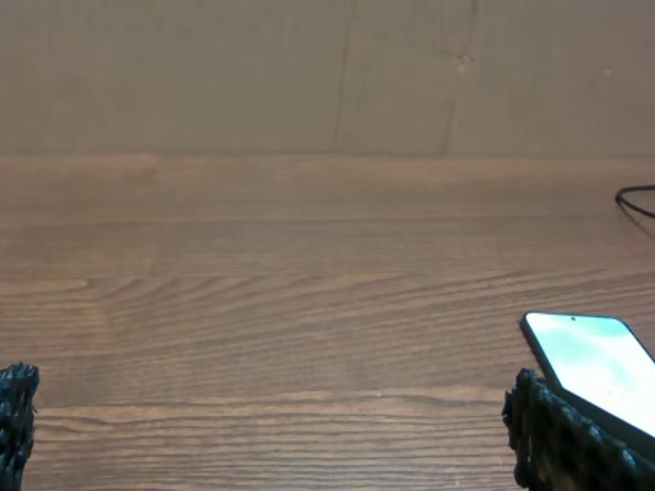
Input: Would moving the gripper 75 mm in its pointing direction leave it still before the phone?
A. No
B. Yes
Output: B. Yes
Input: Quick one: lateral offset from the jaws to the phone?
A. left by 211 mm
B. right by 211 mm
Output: B. right by 211 mm
